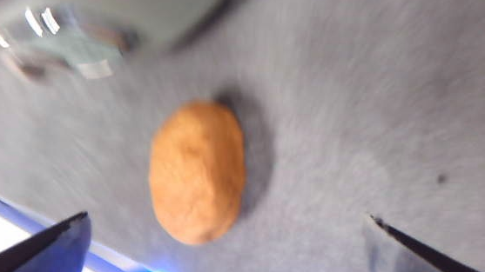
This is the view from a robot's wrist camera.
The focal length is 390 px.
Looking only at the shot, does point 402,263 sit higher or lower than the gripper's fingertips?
Point 402,263 is lower in the shot.

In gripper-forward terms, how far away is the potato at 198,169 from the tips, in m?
0.103 m along the approach axis.

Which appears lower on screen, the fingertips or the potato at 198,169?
In the frame, the fingertips appear lower than the potato at 198,169.

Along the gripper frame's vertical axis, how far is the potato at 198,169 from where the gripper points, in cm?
The up/down move of the end effector in its own frame that lines it up with the potato at 198,169 is 2.7 cm down.

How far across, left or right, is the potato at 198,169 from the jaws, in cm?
2.1 cm left to line up with the potato at 198,169.

